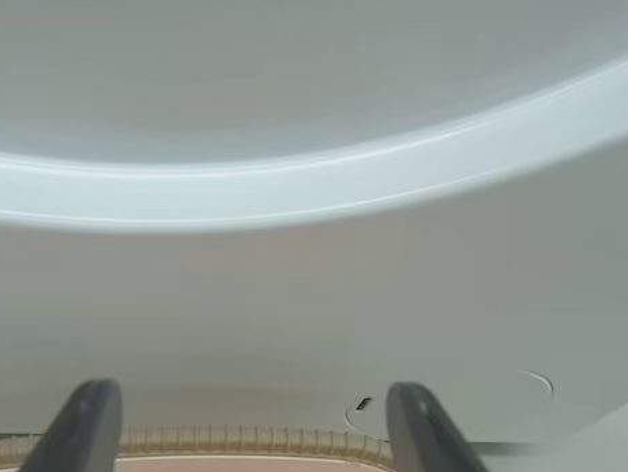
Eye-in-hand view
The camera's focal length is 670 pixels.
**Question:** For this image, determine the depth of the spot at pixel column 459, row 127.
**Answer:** 19.8 centimeters.

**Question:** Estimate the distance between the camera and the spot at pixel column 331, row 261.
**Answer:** 23.1 centimeters.

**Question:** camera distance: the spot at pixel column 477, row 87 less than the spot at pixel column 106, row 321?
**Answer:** Yes.

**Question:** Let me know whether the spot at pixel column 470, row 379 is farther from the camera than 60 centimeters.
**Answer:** No.

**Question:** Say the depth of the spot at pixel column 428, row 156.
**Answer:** 20.1 centimeters.

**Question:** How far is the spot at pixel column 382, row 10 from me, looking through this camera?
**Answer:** 17.3 centimeters.

